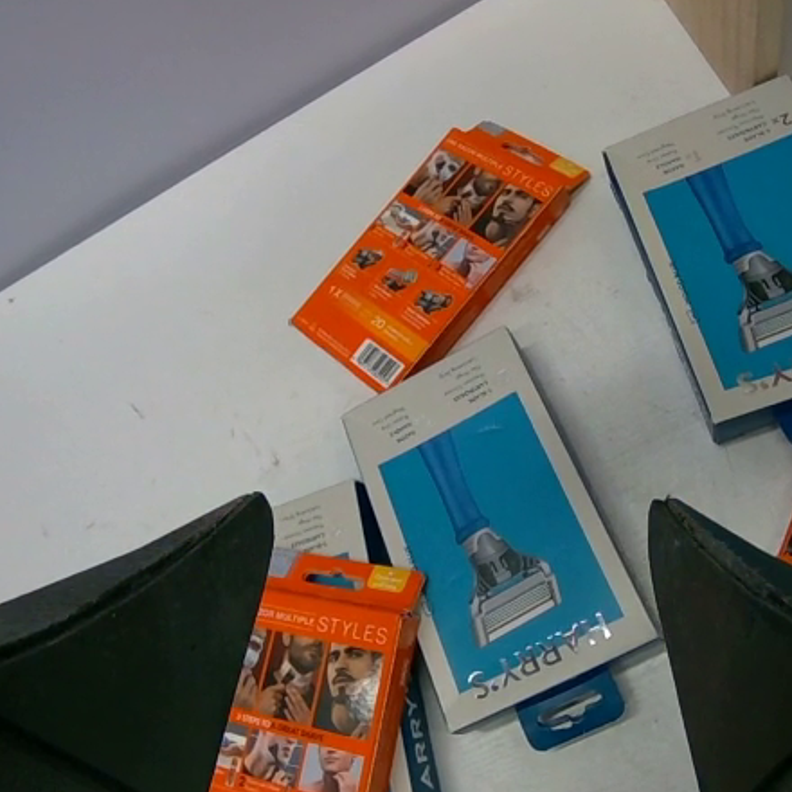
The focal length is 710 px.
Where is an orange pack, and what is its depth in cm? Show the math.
Position in the image: (443, 247)
Edge pixels: (345, 364), (531, 140)
Size in the image = sqrt((531 - 345)^2 + (364 - 140)^2) = 291 px
True size: about 19.7 cm
Depth = focal length * true size / size in the image = 710 * 19.7 / 291 = 48.1 cm
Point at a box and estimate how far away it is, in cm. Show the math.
Position in the image: (476, 486)
Edge pixels: (409, 380), (555, 685)
Size in the image = sqrt((555 - 409)^2 + (685 - 380)^2) = 338 px
True size: about 18.5 cm
Depth = focal length * true size / size in the image = 710 * 18.5 / 338 = 38.9 cm
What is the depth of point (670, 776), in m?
0.335
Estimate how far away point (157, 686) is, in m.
0.098
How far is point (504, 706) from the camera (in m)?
0.336
